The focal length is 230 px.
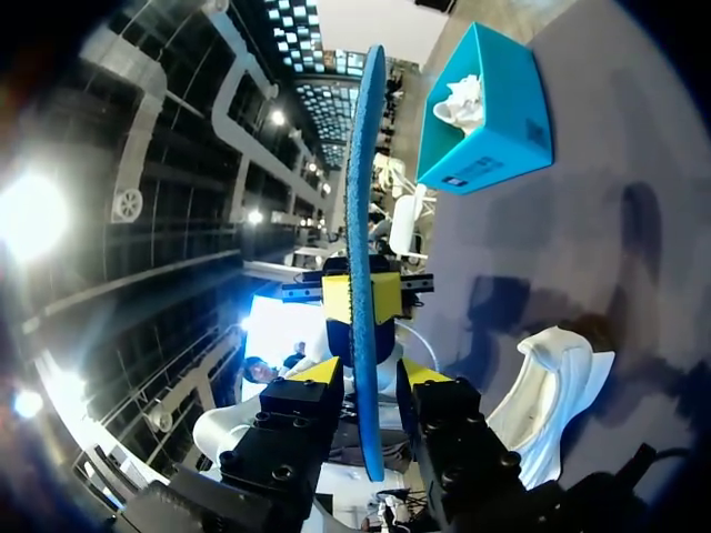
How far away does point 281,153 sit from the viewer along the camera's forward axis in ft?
20.405

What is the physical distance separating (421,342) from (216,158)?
5.681 meters

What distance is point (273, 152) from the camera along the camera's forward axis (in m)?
5.915

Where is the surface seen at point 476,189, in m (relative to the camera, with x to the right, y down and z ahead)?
(0.260, -0.208, 0.514)

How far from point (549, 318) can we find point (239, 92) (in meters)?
6.575

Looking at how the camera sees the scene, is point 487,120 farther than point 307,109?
No

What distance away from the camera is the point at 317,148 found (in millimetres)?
6813

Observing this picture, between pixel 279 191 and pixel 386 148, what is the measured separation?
3.534m

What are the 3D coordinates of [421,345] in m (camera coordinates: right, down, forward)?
(0.174, 0.251, 0.769)

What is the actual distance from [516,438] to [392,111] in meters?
7.781

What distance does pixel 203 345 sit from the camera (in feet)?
14.624

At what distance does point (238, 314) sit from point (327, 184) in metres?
4.719

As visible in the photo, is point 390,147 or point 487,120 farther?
point 390,147

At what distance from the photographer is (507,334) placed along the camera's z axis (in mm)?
355

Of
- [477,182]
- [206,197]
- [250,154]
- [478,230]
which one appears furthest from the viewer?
[250,154]

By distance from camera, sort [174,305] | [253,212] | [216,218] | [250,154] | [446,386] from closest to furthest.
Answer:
[446,386]
[174,305]
[216,218]
[250,154]
[253,212]

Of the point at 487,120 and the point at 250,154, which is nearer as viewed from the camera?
the point at 487,120

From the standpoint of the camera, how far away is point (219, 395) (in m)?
4.835

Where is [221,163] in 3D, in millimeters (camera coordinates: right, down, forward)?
(-3508, -2567, 4228)

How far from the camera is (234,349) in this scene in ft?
18.493

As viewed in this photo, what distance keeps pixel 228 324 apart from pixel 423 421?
6713mm

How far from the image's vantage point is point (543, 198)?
29.1 cm

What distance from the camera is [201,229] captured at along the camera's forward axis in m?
4.186
